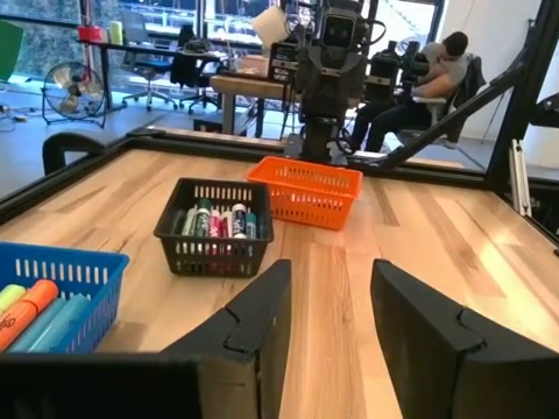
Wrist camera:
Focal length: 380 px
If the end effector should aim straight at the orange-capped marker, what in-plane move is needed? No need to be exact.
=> left by 206 millimeters; down by 102 millimeters
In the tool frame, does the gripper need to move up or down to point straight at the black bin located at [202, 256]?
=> down
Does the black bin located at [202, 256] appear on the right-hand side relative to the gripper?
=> no
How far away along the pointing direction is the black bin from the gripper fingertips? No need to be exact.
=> approx. 236 millimeters
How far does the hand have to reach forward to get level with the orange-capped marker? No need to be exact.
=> approx. 112 millimeters
